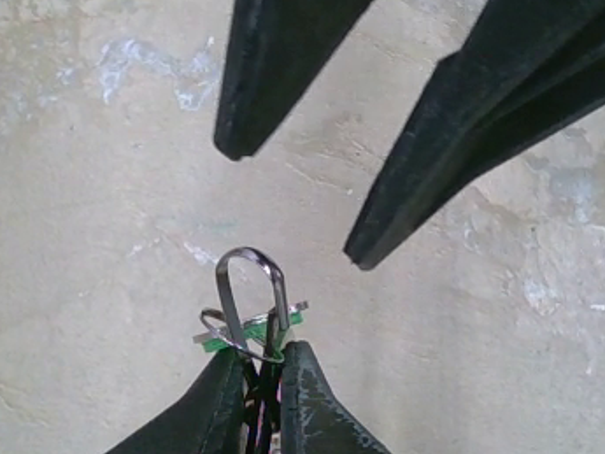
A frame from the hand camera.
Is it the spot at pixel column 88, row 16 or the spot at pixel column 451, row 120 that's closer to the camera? spot at pixel column 451, row 120
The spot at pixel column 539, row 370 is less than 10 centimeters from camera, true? no
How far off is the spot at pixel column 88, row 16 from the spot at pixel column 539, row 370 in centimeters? 25
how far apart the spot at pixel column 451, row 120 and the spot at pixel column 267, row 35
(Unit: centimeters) 4
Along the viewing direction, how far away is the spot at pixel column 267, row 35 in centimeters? 13
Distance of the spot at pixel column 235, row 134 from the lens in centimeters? 14
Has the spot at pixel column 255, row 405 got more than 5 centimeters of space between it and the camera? yes
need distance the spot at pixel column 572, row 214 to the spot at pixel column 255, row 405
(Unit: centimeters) 19
